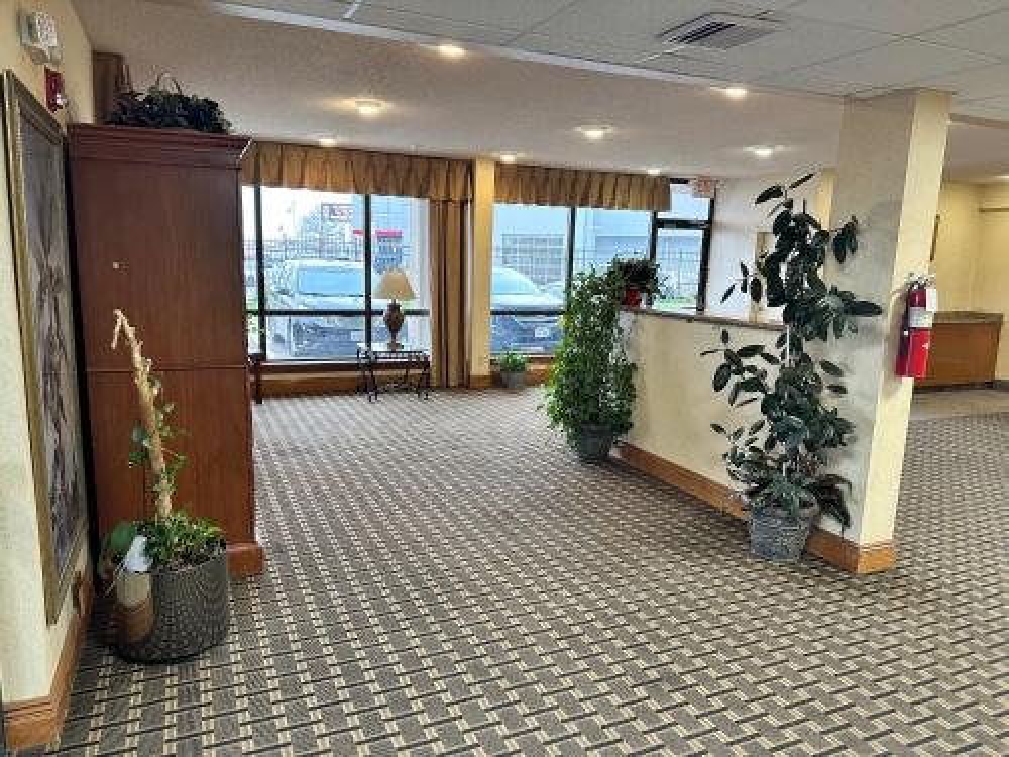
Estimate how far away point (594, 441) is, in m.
5.29
